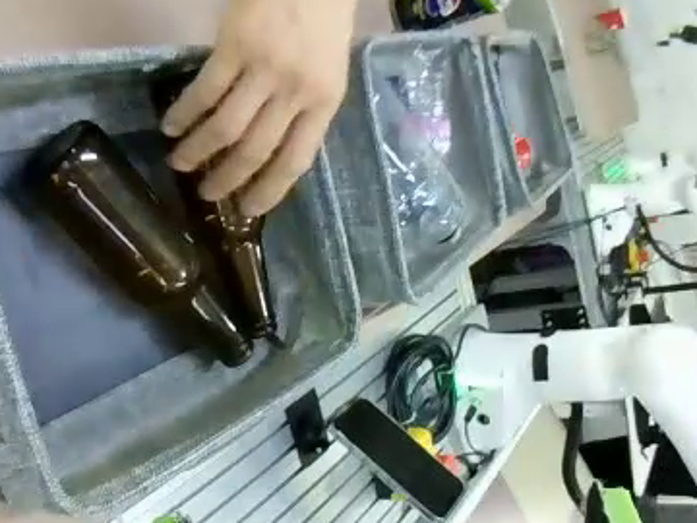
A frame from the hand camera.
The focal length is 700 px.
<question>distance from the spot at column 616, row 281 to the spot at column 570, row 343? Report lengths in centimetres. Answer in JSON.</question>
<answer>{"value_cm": 118.2}</answer>
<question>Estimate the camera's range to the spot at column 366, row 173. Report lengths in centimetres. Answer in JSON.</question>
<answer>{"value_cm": 54.1}</answer>
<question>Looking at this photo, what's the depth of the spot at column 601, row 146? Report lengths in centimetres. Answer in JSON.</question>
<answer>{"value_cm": 225.6}</answer>
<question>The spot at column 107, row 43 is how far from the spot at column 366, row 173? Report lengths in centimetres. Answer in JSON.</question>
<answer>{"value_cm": 21.6}</answer>
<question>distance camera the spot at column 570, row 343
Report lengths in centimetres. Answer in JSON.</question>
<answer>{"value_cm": 102.6}</answer>
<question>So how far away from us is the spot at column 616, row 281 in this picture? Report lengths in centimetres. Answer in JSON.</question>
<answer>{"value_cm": 209.3}</answer>
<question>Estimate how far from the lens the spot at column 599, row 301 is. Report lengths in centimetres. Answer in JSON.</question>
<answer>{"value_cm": 204.0}</answer>
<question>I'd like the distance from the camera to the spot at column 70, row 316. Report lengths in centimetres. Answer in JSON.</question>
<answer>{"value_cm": 39.4}</answer>
